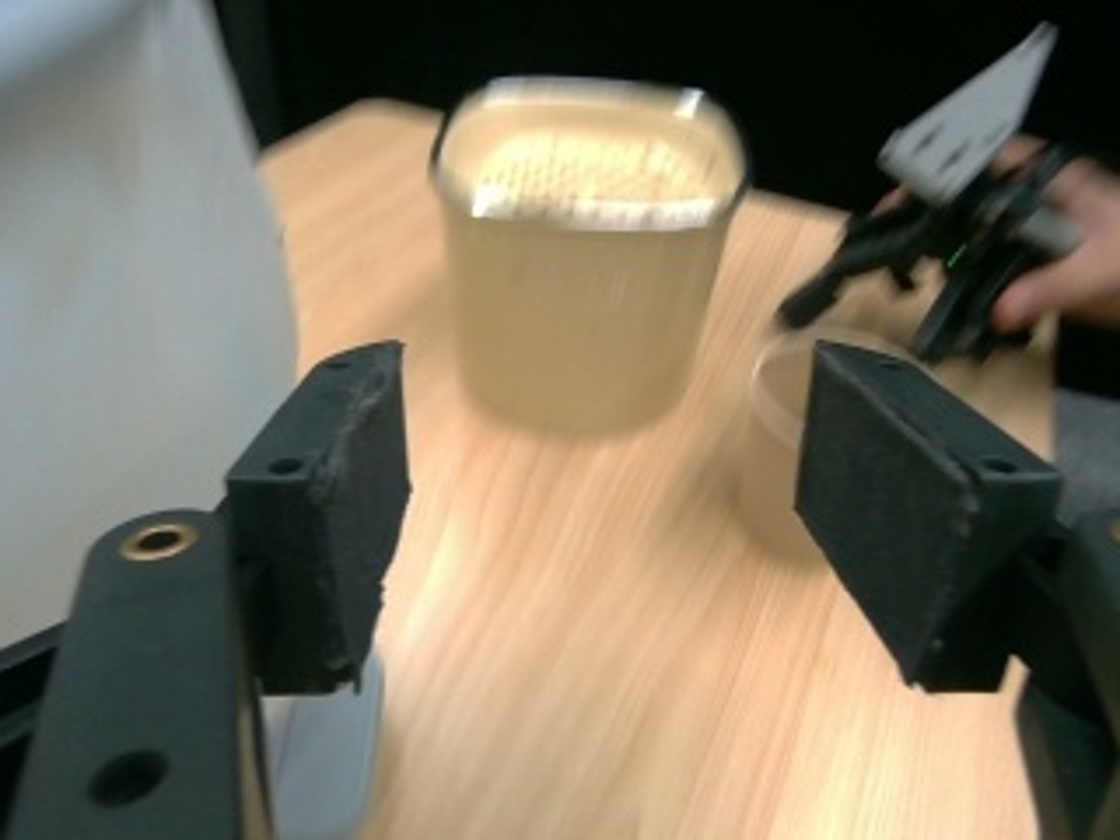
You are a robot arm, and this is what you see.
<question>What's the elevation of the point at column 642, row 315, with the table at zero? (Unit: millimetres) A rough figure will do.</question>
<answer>Approx. 79 millimeters</answer>
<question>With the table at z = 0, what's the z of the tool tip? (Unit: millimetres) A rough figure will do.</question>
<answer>Approx. 199 millimeters</answer>
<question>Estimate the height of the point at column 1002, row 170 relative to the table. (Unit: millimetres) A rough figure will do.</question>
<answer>Approx. 128 millimeters</answer>
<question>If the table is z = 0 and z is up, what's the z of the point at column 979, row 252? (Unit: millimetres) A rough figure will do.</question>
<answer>Approx. 86 millimeters</answer>
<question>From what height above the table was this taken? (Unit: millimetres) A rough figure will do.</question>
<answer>Approx. 276 millimeters</answer>
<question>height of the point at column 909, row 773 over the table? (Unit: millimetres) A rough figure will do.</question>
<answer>Approx. 0 millimeters</answer>
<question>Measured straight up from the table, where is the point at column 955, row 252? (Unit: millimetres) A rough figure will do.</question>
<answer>Approx. 79 millimeters</answer>
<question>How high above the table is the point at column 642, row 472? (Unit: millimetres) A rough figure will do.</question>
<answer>Approx. 0 millimeters</answer>
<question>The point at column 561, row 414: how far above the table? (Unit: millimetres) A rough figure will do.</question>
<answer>Approx. 19 millimeters</answer>
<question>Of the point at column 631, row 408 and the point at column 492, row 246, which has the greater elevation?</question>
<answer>The point at column 492, row 246</answer>
